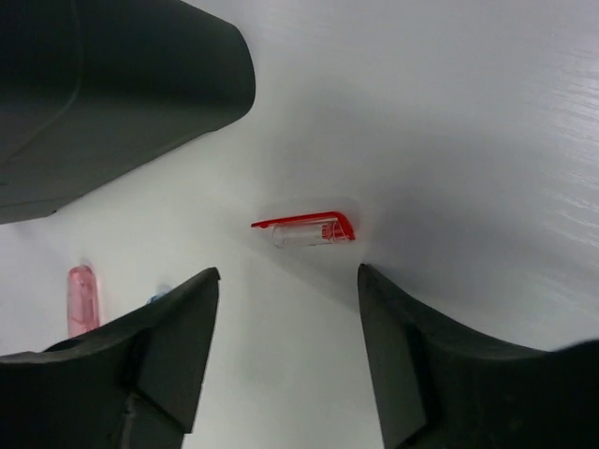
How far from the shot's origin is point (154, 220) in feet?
0.705

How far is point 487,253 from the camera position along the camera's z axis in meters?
0.129

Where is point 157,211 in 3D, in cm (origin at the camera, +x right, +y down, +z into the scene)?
(-8.3, -0.9, 21.3)

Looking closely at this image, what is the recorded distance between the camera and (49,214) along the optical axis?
0.272 metres

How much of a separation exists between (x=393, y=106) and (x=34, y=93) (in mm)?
113

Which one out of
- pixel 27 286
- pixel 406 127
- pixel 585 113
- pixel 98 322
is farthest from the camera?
pixel 27 286

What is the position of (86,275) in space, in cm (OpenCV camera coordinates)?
(-15.0, 3.4, 25.7)

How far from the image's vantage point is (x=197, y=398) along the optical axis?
0.120m

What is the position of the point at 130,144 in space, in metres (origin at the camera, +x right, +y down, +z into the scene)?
(-0.075, -0.036, 0.161)

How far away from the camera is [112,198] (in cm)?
23.3

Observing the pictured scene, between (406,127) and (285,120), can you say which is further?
(285,120)

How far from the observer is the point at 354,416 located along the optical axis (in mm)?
167

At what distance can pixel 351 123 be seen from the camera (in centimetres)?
14.6

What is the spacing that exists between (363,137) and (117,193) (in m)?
0.163

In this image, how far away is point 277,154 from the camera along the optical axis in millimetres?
166

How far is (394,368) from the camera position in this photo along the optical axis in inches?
3.77

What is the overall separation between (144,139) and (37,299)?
23.3 cm

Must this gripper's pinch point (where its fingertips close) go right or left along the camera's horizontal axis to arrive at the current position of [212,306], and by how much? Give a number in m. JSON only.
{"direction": "left", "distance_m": 0.028}

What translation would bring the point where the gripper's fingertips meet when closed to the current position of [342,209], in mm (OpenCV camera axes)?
(22, -27, 5)

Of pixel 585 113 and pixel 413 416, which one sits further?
pixel 585 113

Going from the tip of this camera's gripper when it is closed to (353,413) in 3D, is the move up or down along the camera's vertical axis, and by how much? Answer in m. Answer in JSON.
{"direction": "down", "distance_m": 0.066}

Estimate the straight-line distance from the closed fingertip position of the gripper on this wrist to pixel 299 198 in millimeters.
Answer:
35

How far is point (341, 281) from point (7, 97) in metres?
0.127

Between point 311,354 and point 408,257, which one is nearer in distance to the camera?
point 408,257

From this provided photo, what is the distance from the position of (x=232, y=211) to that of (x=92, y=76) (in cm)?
9.1

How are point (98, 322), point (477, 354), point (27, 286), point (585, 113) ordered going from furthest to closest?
1. point (27, 286)
2. point (98, 322)
3. point (585, 113)
4. point (477, 354)

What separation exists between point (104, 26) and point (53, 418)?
0.326 feet
